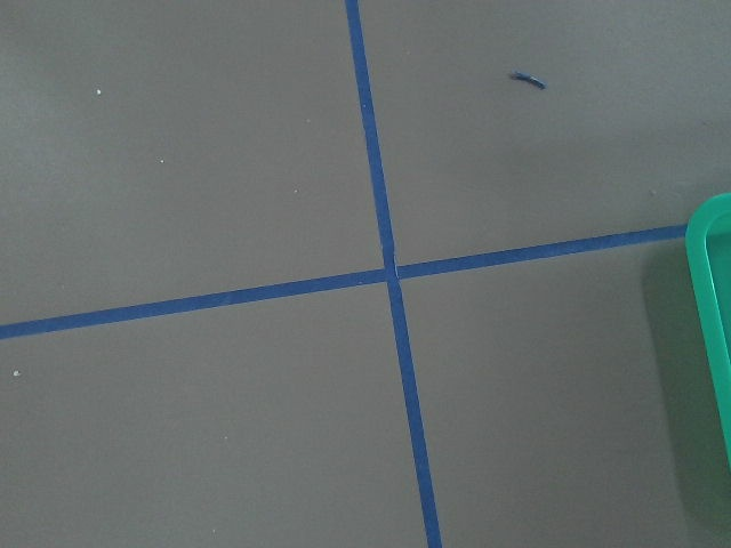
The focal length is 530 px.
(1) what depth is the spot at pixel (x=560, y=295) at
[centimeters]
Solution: About 40.1 cm.
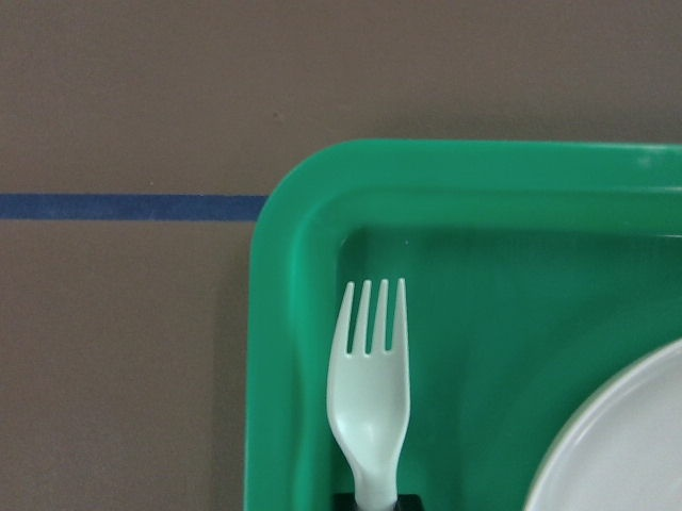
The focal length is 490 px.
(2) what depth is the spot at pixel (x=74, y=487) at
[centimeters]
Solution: About 19.1 cm.
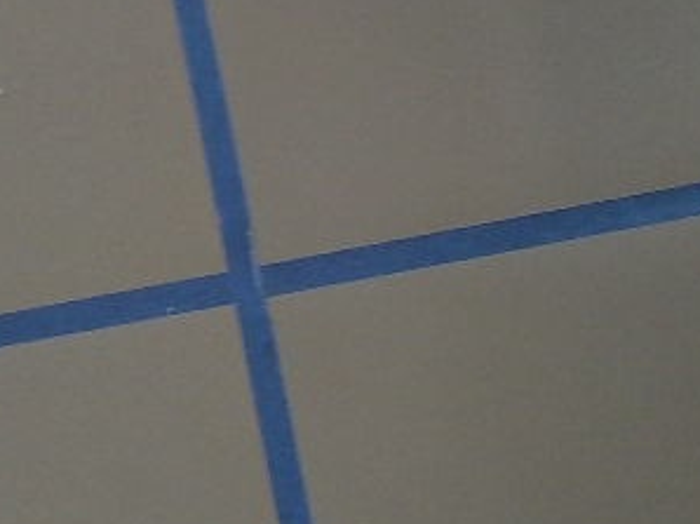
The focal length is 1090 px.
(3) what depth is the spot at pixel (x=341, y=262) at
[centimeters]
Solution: About 33.6 cm.
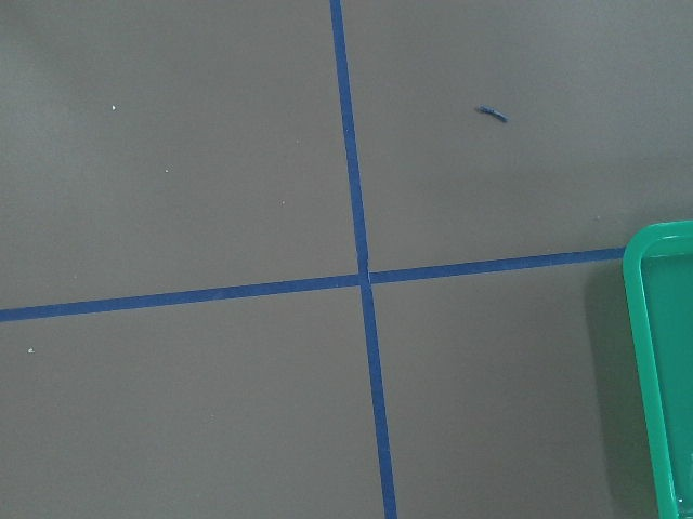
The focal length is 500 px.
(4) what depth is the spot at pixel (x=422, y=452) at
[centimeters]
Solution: About 41.8 cm.
